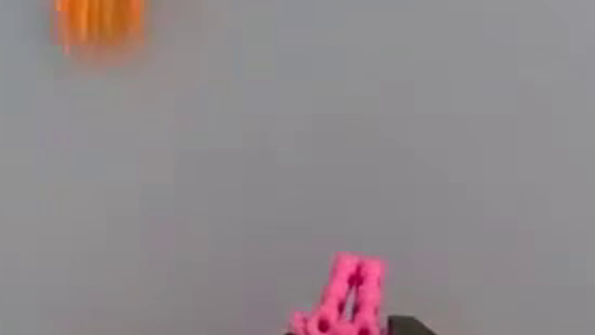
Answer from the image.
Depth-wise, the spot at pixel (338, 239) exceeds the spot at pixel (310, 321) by 8.3 cm.
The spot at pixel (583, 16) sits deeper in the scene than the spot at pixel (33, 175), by 2.8 cm.
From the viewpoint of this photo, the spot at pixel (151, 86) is 18.9 cm away.
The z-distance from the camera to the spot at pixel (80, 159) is 18.3 cm.
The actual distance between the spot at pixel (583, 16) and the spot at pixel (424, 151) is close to 6.2 cm.
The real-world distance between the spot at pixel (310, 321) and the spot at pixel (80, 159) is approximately 10.2 cm.
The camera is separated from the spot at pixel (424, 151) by 19.5 cm.
